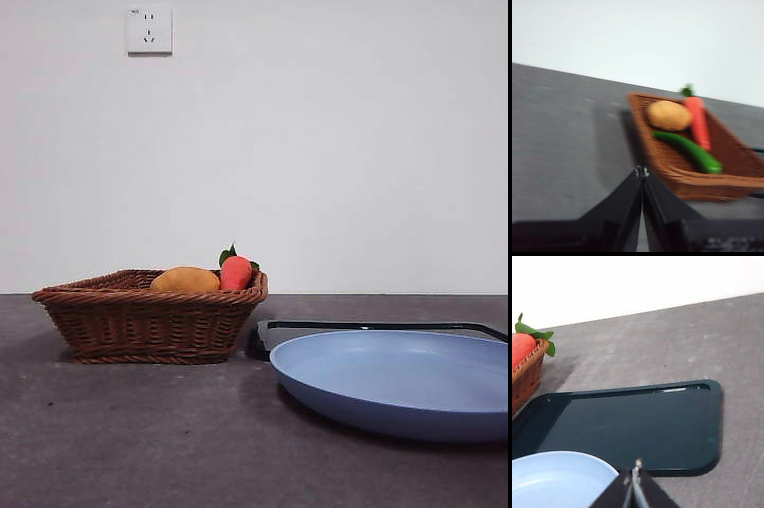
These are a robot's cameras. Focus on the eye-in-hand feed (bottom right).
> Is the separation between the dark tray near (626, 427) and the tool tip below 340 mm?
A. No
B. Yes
B
